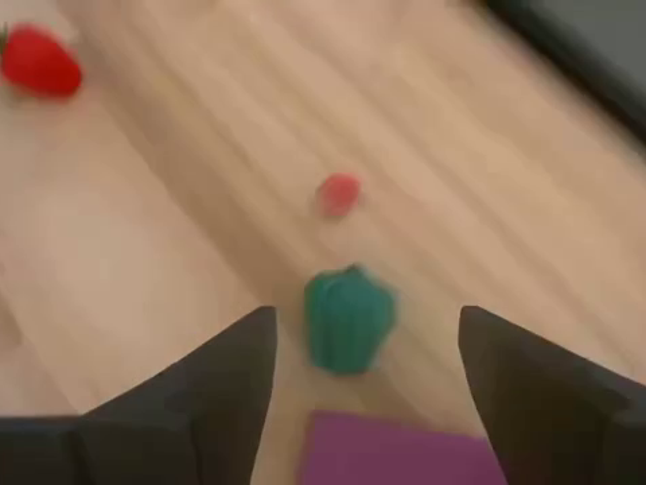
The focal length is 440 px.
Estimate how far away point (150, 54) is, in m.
0.304
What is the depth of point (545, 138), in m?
0.307
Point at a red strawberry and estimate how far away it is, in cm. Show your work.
Pixel: (42, 69)
Endpoints: (27, 89), (50, 34)
Apparent size = √((50 − 27)² + (89 − 34)²) = 60 px
Real size ≈ 3.7 cm
Depth = focal length × real size / apparent size = 440 × 3.7 / 60 = 27.1 cm
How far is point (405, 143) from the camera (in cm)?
29.6
